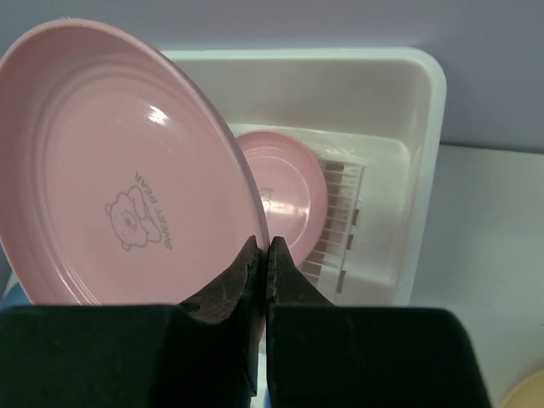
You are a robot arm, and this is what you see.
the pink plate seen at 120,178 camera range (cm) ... 18
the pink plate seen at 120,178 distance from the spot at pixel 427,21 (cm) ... 25
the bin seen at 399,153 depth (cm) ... 42
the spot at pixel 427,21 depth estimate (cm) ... 25
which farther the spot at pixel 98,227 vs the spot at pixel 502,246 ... spot at pixel 502,246
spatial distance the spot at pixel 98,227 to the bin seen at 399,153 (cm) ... 35
